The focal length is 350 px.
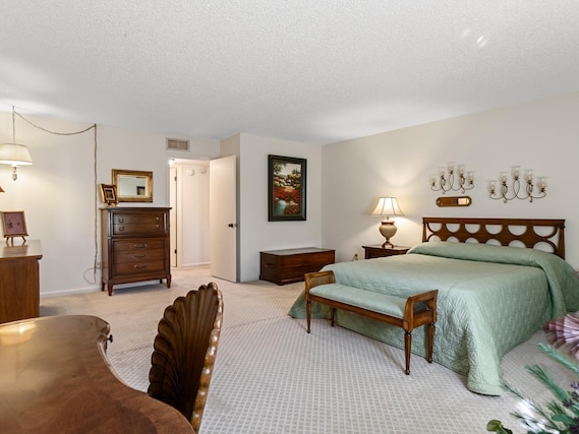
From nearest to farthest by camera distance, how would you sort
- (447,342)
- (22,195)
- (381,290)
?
(447,342)
(381,290)
(22,195)

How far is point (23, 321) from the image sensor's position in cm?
131

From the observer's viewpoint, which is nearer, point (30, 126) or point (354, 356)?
point (354, 356)

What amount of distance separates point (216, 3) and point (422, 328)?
2.71 m

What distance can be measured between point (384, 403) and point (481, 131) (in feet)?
11.8

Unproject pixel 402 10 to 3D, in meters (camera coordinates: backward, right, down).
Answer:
(-2.18, 0.70, -1.28)

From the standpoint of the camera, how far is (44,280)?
4481 mm

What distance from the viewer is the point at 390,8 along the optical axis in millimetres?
2151

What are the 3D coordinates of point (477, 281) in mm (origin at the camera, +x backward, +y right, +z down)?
(-2725, 1450, 495)

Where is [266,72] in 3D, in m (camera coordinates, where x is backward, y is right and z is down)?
(-3.09, -0.21, -1.29)

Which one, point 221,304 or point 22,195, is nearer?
point 221,304

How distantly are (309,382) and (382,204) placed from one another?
130 inches

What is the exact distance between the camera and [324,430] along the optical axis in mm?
1828

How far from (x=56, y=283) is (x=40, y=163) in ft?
5.28

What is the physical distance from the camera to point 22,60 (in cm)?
278

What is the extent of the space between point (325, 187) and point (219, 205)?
1.99 metres

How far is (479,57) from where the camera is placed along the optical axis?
9.29 feet

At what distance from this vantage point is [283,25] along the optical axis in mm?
2328

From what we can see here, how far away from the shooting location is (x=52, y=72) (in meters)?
3.01

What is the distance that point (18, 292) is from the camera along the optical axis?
2592 millimetres

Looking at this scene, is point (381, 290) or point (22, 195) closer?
point (381, 290)

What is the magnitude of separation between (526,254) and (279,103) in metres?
2.98

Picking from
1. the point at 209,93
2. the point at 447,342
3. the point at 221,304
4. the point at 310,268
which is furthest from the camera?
the point at 310,268
